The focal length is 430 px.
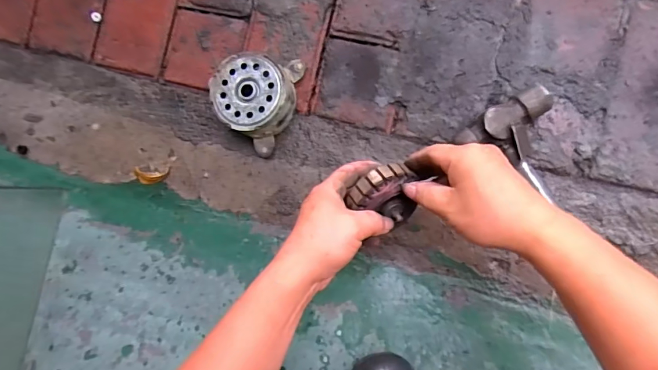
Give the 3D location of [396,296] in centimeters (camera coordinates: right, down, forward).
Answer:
(8.5, 14.1, 54.1)

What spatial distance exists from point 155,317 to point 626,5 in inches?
27.88

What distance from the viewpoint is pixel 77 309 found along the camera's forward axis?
569 mm

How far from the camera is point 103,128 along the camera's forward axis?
651mm

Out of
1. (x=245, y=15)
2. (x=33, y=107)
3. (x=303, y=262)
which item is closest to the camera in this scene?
(x=303, y=262)

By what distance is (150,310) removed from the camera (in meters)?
0.559

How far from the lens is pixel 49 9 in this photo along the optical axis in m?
0.707

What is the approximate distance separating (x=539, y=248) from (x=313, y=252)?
17.5 cm

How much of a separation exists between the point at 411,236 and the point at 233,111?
0.280 metres

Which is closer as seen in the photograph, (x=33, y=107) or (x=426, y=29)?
(x=426, y=29)

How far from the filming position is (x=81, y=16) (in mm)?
694

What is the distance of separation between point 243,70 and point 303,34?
0.355ft

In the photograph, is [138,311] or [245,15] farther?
[245,15]

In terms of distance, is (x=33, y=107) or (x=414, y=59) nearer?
(x=414, y=59)

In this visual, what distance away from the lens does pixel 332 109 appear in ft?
1.926

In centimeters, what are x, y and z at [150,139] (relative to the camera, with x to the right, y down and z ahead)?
(-26.6, -6.8, 63.6)

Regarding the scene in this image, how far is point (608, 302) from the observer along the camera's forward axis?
284mm

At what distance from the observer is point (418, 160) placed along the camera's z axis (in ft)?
1.333

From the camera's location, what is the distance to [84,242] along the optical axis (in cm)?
60.9

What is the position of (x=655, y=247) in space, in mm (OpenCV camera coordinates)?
(389, 74, 509)

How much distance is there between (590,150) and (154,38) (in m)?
0.628

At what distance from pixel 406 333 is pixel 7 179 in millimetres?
636

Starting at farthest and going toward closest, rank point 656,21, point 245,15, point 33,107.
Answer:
point 33,107, point 245,15, point 656,21
